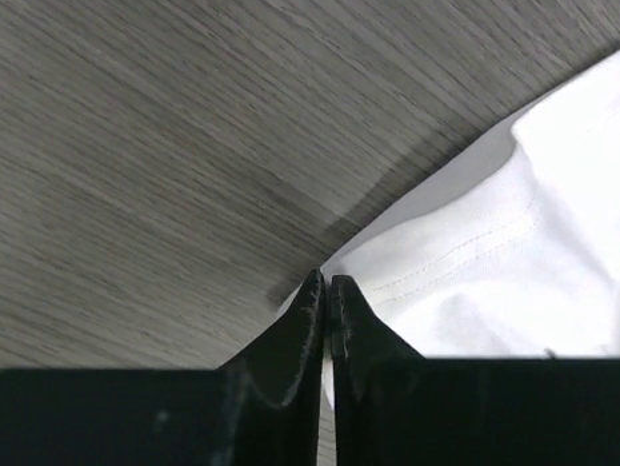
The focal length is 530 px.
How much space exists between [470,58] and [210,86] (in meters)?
0.074

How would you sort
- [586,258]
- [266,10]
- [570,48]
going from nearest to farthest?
[266,10], [570,48], [586,258]

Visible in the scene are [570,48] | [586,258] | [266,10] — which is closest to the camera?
[266,10]

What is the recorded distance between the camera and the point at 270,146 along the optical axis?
5.68 inches

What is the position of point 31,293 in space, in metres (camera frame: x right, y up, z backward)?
(-0.074, -0.016, -0.144)

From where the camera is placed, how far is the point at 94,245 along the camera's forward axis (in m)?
0.143

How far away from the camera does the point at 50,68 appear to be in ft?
0.415

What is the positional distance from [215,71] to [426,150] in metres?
0.064

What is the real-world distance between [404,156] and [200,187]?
59mm

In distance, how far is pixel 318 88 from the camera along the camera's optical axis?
0.142 meters

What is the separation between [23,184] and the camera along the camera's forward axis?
0.440 feet

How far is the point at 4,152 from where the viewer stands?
131mm

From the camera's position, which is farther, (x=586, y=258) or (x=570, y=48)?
(x=586, y=258)

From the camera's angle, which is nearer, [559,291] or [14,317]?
[14,317]

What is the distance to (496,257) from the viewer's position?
0.548 feet

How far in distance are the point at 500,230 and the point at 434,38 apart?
6.3cm

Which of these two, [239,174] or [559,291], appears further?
[559,291]

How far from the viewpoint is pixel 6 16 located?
12.1cm

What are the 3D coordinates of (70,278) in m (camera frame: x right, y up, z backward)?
(-0.065, -0.012, -0.145)

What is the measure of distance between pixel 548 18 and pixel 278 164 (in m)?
0.091

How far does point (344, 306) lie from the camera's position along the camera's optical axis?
0.388 feet

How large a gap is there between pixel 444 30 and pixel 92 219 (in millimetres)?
109

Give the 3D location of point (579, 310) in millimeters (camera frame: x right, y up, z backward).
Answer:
(96, -28, -181)
